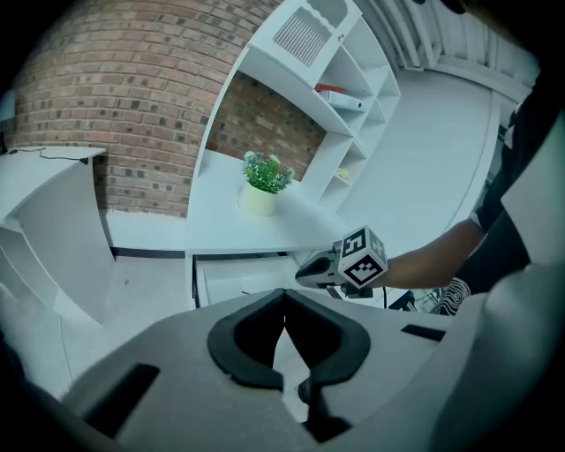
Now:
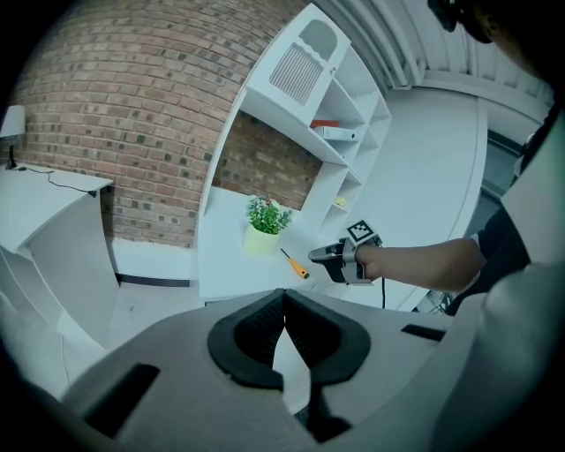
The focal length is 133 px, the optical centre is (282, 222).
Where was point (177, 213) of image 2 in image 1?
[171, 180]
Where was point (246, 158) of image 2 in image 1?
[245, 122]
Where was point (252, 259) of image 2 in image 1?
[248, 218]
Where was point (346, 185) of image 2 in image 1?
[350, 158]
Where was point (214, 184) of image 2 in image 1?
[209, 148]
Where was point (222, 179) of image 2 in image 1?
[218, 144]
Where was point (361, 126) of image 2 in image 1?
[369, 98]
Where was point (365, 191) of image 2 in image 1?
[369, 166]
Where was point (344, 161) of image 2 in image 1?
[349, 131]
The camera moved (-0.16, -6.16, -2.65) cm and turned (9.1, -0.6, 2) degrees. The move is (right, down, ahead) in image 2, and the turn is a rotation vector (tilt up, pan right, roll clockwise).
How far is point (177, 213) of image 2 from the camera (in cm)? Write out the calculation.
In image 1: (171, 180)
Lens distortion: too large to triangulate
Depth by eye ≈ 68.1 cm
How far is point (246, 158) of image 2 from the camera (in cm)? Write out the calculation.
In image 1: (245, 122)
Lens distortion: too large to triangulate
Depth by eye ≈ 74.6 cm
